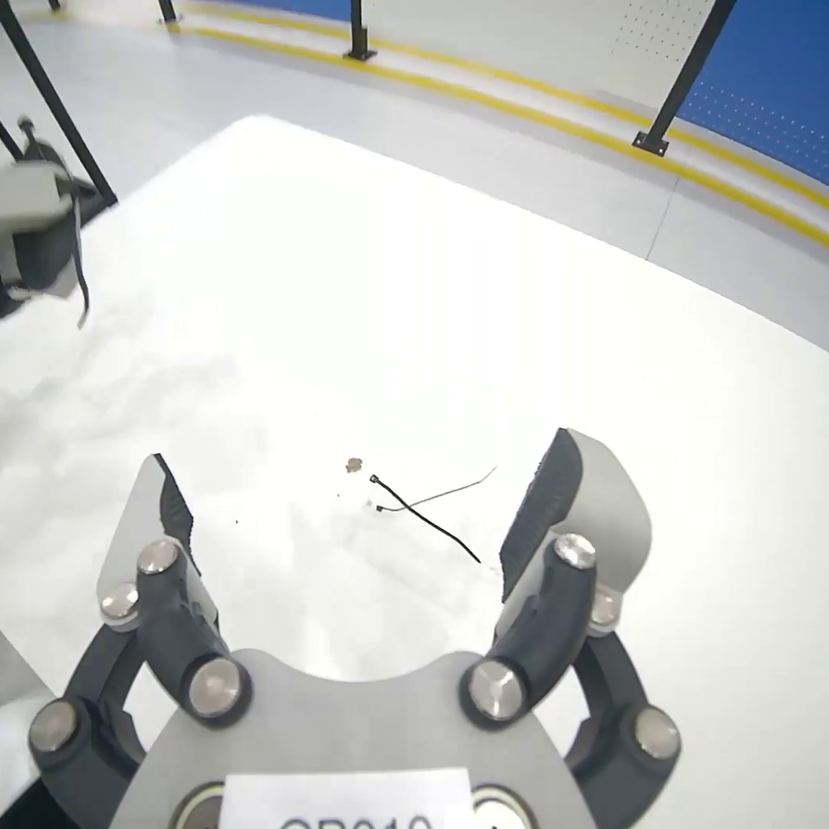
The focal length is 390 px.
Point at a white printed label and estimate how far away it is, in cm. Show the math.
Location: (349, 797)
Edge pixels: (222, 798), (472, 798)
Apparent span = 472 - 222 = 250 px
True span ~ 3.2 cm
Depth = focal length * true span / apparent span = 390 * 3.2 / 250 = 5.0 cm
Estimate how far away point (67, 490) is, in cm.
28.2
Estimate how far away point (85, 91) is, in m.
1.435
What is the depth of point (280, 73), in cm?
151.6
